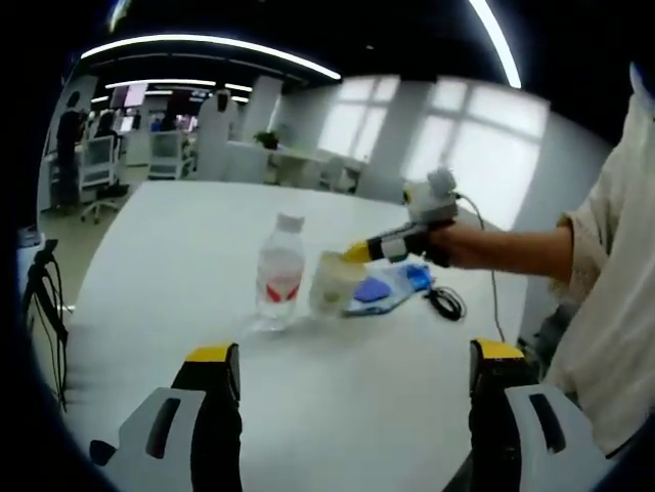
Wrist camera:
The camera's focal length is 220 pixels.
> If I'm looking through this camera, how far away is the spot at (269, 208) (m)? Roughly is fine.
0.73 meters
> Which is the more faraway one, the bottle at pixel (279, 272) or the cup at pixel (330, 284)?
the cup
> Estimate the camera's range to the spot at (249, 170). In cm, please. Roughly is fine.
119 centimeters
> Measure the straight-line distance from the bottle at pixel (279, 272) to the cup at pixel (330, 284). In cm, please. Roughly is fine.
8 centimeters
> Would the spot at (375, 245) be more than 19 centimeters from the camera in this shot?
yes
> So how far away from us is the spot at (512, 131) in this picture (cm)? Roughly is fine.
171 centimeters
